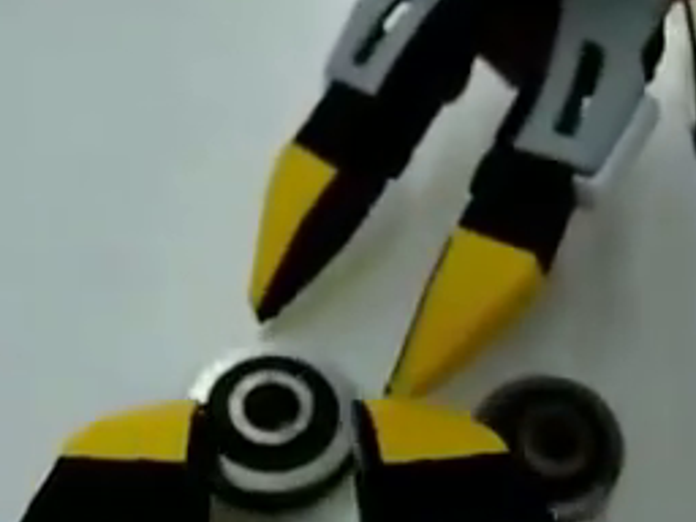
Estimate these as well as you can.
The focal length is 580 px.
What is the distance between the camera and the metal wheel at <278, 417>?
About 13.3 cm from the camera.

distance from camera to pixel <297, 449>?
Roughly 12.8 cm.

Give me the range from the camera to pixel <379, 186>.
17.0 cm or so.

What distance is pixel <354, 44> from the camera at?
It's roughly 16.0 cm from the lens.

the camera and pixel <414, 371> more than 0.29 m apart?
no

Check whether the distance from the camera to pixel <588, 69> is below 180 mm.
yes

